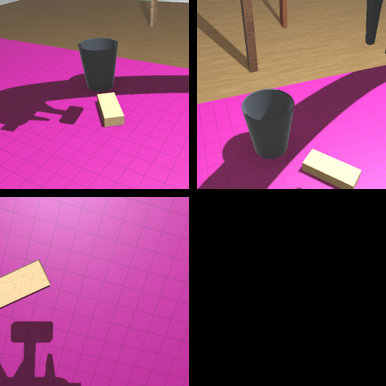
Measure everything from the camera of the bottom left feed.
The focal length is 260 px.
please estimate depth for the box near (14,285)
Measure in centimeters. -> In camera coordinates, the box near (14,285) has a depth of 35.6 centimeters.
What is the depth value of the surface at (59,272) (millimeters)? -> The surface at (59,272) sits 384 millimeters from the camera.
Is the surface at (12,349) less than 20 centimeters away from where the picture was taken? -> No
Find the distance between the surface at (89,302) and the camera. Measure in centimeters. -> The distance between the lens and the surface at (89,302) is 40.2 centimeters.
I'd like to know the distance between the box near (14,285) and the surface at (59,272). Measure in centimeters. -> The vector from the box near (14,285) to the surface at (59,272) has a length of 6.9 centimeters.
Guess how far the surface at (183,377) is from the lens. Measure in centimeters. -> The z-distance from the camera to the surface at (183,377) is 45.7 centimeters.
